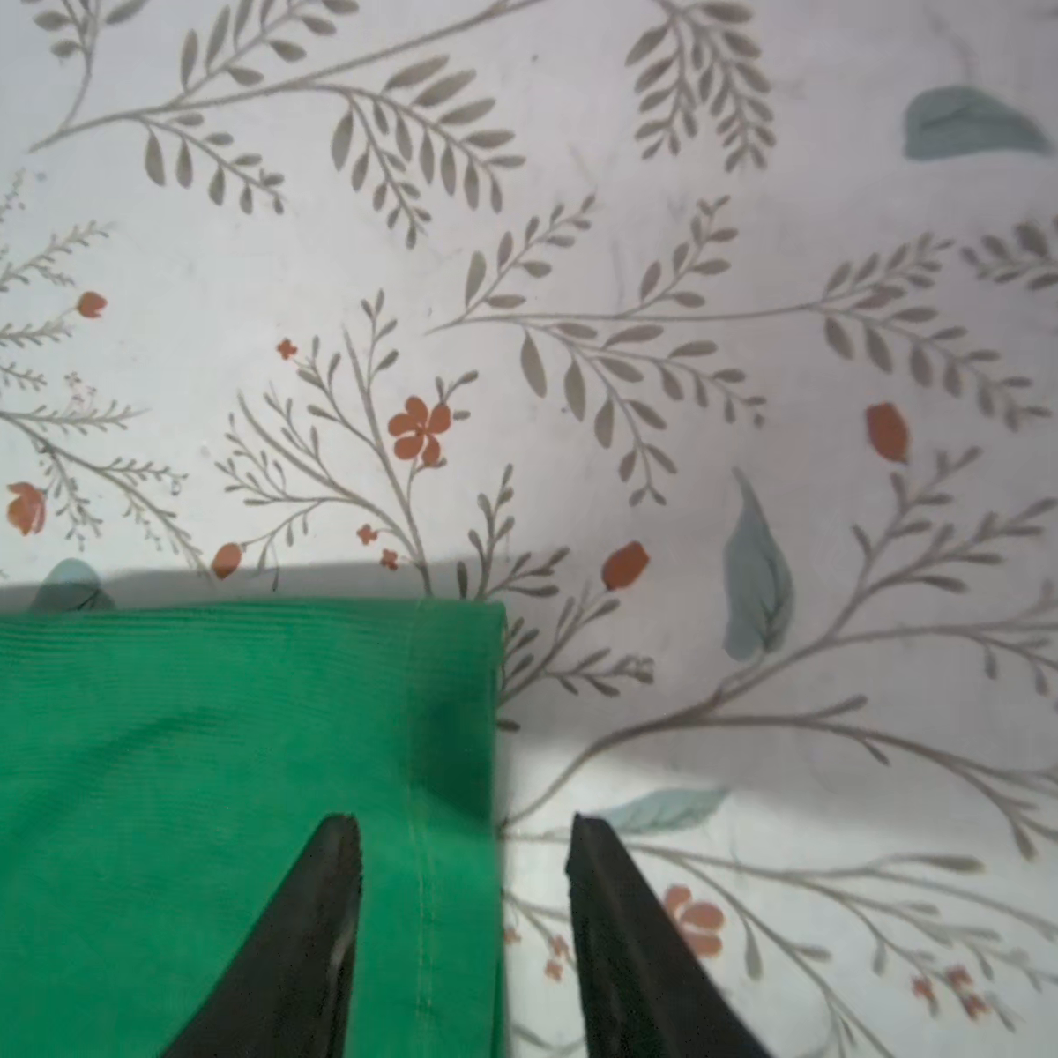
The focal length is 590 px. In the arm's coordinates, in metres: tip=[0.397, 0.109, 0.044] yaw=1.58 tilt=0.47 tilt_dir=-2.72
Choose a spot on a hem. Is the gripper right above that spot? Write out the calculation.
Hem: at (450, 733)
Spot straight below the gripper: (484, 777)
Offset right in the picture ≈ -0.007 m
Offset up in the picture ≈ 0.008 m
Picture right, in the arm's axes = (cos(yaw), sin(yaw)) = (cos(1.58), sin(1.58)) = (-0.009, 1.000)
Picture up, in the arm's axes = (-sin(yaw), cos(yaw)) = (-1.000, -0.009)
Move = offset right × picture right + offset up × picture up = -0.007 × (-0.009, 1.000) + 0.008 × (-1.000, -0.009) = (-0.008, -0.007) m
Goal = tip + move = (0.397, 0.109) + (-0.008, -0.007) = (0.389, 0.102) m
Distance to move = √((-0.008)² + (-0.007)²) = 0.011 m
Lined up (within 0.02 m)? 0.011 < 0.02, so yes
